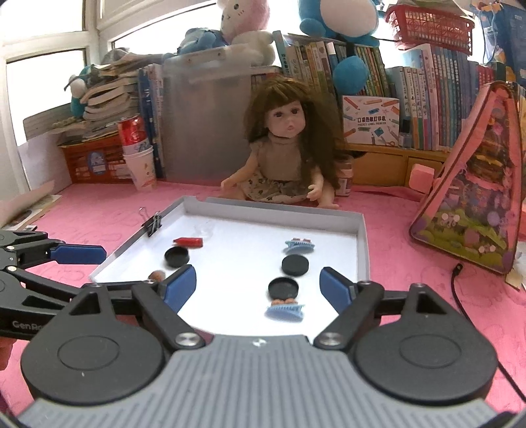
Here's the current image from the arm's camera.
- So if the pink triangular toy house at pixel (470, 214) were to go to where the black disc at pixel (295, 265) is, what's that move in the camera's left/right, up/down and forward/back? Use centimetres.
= left: 24.3, down: 5.9, forward: 4.6
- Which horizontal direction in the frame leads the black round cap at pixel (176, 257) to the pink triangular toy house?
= right
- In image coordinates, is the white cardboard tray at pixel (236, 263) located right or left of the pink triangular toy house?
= left
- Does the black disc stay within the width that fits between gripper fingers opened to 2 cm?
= no
